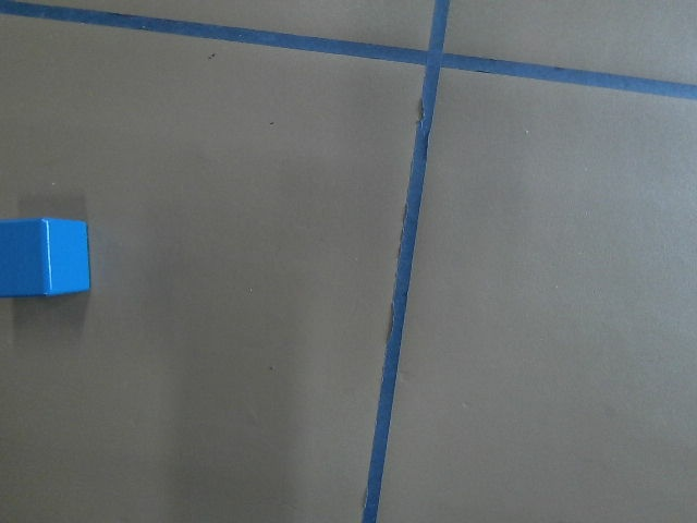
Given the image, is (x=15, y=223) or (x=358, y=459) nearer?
(x=15, y=223)

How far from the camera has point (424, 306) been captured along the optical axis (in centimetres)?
36.1

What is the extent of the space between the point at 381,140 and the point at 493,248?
0.366 ft

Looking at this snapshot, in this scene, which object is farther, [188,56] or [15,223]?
[188,56]

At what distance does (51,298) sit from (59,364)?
0.049 meters

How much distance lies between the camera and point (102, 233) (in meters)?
0.367

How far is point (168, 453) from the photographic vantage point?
14.48 inches

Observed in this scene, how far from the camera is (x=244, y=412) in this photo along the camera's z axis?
1.200 feet

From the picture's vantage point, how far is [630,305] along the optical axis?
35.7cm

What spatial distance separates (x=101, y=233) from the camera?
0.367 meters

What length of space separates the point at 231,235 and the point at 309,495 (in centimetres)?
19.6

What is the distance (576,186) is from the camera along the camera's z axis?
357mm

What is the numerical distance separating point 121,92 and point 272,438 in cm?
27.4

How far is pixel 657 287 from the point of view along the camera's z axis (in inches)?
14.03

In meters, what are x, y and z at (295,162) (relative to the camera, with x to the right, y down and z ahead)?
(-0.039, -0.070, 0.362)

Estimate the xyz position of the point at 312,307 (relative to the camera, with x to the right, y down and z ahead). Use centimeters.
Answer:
(-2.7, 3.5, 36.3)

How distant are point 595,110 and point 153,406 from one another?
38.2 centimetres

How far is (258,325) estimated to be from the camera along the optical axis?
36.5 centimetres

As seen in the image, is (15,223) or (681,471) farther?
(681,471)

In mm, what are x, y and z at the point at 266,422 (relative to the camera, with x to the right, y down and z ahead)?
(-61, 118, 365)

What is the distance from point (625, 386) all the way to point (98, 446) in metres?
0.384
